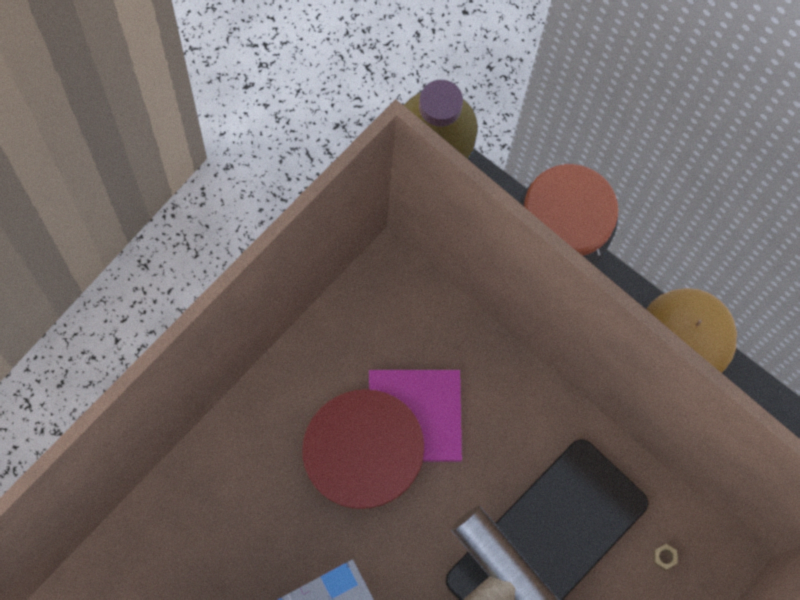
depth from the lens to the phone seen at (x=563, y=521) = 112.0 centimetres
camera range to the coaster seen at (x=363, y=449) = 112.4 centimetres
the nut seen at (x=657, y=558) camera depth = 111.5 centimetres
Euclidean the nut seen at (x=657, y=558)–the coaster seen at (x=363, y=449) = 23.0 centimetres
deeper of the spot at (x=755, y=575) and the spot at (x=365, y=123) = The spot at (x=365, y=123)
